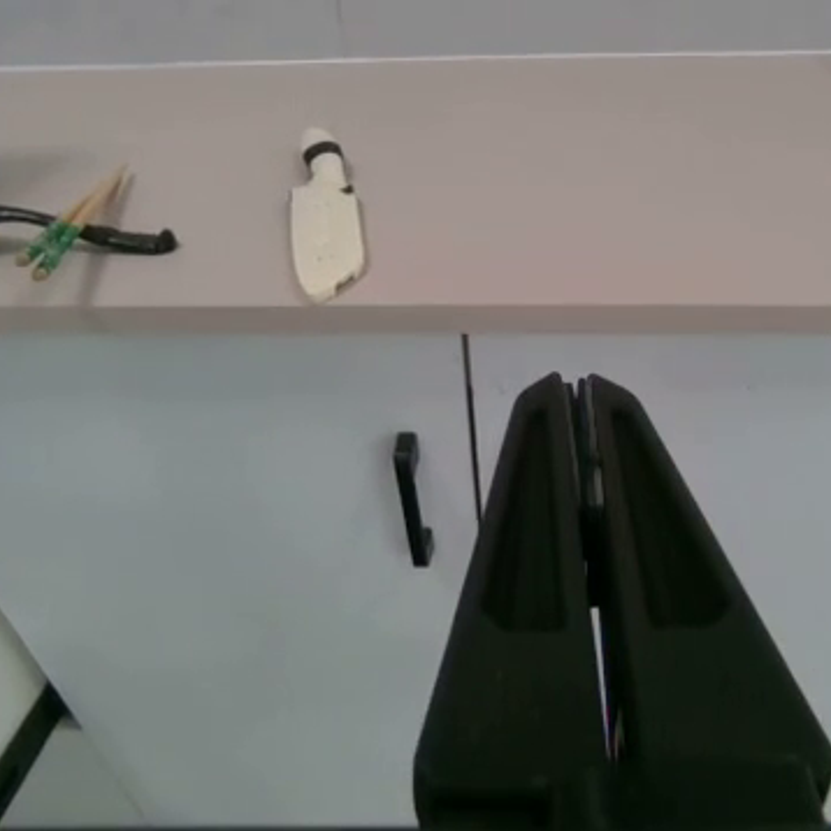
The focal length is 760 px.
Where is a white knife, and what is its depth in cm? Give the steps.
Location: (328, 247)
Edge pixels: (290, 218), (357, 210)
Apparent span = √((357 − 290)² + (218 − 210)²) = 67 px
Real span ≈ 4.2 cm
Distance = focal length × real span ÷ apparent span = 760 × 4.2 ÷ 67 = 47.6 cm
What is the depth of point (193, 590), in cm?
61.0
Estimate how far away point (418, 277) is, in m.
0.444
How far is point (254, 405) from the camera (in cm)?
48.2
